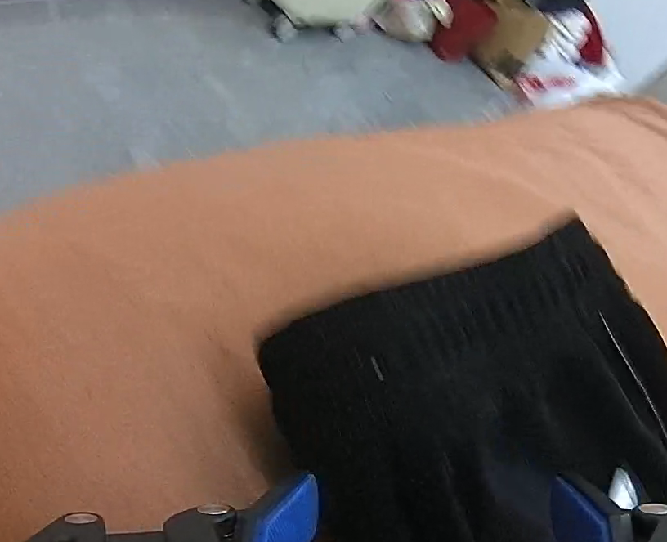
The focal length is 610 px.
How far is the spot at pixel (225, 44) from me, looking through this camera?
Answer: 1.512 metres
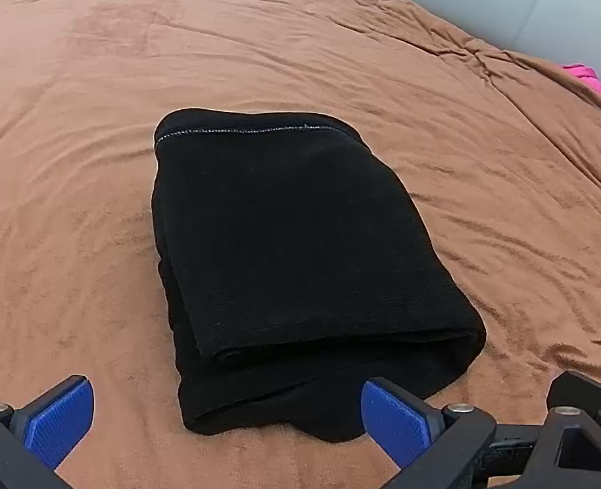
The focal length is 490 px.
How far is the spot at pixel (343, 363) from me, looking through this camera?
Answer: 0.343 metres
